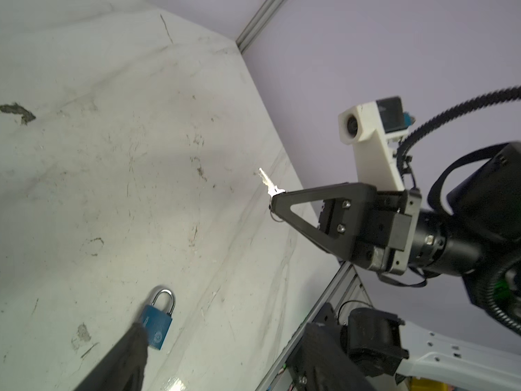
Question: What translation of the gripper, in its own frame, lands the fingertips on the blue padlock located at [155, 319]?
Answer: left by 8.4 centimetres / down by 14.7 centimetres / forward by 12.8 centimetres

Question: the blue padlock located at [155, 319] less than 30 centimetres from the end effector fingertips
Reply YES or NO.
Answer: YES

